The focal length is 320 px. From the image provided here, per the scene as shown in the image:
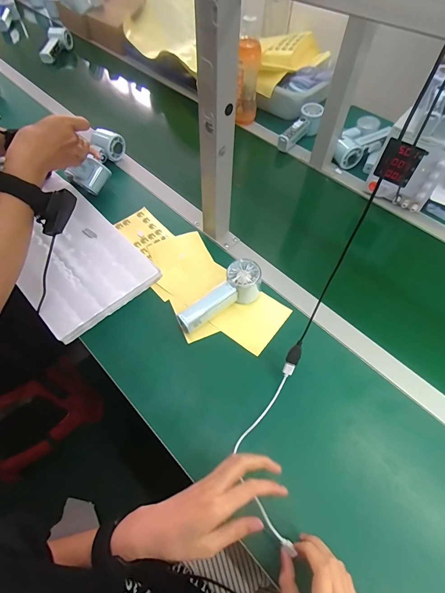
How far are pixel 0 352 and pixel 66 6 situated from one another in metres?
1.358

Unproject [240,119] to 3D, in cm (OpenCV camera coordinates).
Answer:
(5.0, -48.6, 87.2)

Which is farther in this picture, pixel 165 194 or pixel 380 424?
pixel 165 194

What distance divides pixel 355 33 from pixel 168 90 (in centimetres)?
96.1

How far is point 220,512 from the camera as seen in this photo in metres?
0.318

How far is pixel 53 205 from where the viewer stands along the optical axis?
0.461 m

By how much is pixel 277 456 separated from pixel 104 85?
1.874m

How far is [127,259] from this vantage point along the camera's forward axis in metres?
0.570

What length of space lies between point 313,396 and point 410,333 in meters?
0.484

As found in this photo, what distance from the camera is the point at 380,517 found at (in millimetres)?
387

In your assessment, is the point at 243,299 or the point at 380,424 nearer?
the point at 380,424

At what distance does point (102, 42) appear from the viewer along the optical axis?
3.993ft

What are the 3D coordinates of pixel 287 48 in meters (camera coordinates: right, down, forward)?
(0.181, -0.687, 0.881)

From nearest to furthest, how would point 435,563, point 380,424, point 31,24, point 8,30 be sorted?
1. point 435,563
2. point 380,424
3. point 8,30
4. point 31,24

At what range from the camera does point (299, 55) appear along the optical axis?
88.6cm

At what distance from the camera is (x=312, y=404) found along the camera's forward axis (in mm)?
455

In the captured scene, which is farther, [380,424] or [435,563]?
[380,424]

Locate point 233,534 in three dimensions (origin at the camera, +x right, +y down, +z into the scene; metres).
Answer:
(0.011, 0.238, 0.318)

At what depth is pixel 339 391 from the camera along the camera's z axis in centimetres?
46.0

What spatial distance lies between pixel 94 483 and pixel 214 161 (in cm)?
107.9

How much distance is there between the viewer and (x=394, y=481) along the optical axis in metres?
0.408

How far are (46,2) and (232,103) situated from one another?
176.2 centimetres

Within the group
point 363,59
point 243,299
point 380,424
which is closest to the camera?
point 380,424
